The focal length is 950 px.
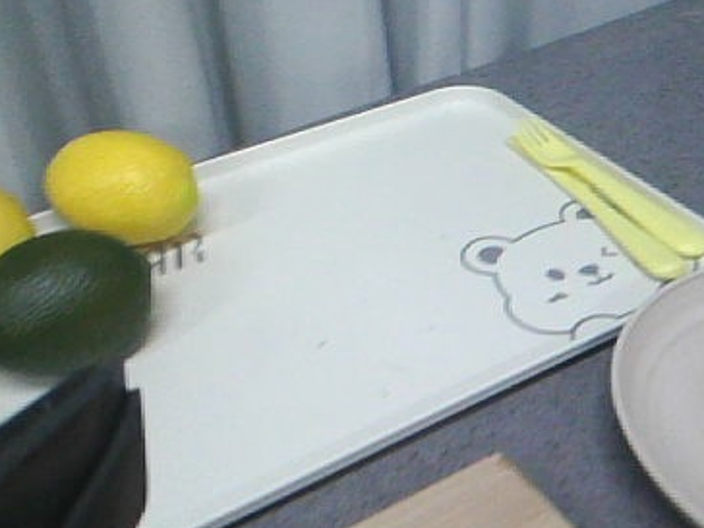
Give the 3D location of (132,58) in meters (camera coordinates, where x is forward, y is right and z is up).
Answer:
(0.584, -0.133, 0.125)

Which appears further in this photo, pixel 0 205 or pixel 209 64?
pixel 209 64

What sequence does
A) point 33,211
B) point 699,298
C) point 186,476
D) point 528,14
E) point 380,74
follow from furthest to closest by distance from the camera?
point 528,14 → point 380,74 → point 33,211 → point 699,298 → point 186,476

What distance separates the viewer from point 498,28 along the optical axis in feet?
2.348

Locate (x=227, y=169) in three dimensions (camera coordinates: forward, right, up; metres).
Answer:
(0.608, -0.079, 0.060)

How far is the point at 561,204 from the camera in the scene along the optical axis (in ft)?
1.798

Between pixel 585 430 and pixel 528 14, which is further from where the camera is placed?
pixel 528 14

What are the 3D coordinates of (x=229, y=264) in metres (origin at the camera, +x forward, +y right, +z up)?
(0.532, -0.067, 0.000)

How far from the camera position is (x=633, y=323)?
42.4 centimetres

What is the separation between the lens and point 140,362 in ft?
1.553

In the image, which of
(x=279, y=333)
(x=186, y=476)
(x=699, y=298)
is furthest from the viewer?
(x=279, y=333)

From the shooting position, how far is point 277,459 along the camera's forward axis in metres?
0.413

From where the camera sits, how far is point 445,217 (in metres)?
0.549

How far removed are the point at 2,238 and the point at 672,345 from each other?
32.4 centimetres

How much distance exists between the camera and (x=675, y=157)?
1.915 feet

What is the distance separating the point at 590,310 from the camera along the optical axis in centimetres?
47.1

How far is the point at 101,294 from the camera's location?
1.429 feet

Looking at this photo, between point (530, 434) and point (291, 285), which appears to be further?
point (291, 285)

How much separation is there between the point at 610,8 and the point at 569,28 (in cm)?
4.4

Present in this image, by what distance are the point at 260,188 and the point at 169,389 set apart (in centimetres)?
17.4

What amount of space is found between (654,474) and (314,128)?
0.344 m

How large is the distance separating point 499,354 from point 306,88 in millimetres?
280

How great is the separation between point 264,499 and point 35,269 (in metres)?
0.147
